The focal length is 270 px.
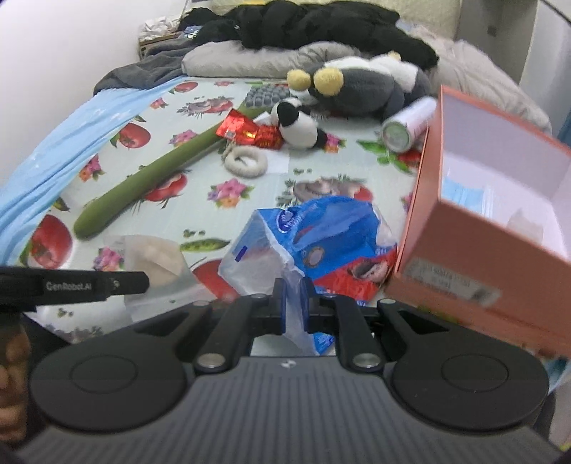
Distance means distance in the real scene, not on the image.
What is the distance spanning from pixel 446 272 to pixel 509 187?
332 millimetres

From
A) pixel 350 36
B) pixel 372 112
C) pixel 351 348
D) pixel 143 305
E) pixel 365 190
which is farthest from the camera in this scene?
pixel 350 36

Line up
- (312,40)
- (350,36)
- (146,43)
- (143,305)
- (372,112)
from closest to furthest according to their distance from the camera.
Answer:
(143,305), (372,112), (350,36), (312,40), (146,43)

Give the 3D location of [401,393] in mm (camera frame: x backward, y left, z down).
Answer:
(-46, -25, 38)

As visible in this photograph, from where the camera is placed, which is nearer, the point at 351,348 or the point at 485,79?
the point at 351,348

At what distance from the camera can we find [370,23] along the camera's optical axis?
520 mm

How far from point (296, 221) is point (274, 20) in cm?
71.0

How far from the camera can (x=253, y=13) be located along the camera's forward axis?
586 millimetres

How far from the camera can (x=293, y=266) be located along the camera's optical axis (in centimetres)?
15.4

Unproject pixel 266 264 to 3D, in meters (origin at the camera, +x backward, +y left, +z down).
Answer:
(-0.176, 0.016, 0.028)

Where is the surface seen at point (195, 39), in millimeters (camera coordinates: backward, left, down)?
(-850, 388, -749)

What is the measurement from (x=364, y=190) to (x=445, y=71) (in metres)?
0.547

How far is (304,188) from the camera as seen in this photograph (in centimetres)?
34.1

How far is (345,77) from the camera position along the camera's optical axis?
382 millimetres

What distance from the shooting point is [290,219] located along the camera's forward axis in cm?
18.1

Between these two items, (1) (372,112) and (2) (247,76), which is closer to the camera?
(1) (372,112)

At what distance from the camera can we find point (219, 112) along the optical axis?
1.610ft

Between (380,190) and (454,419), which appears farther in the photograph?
(380,190)

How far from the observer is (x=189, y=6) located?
140.9cm

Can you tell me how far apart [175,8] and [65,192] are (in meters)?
2.000

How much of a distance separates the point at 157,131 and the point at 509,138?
0.650 m

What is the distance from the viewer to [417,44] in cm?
49.5

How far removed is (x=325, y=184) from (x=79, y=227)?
334mm
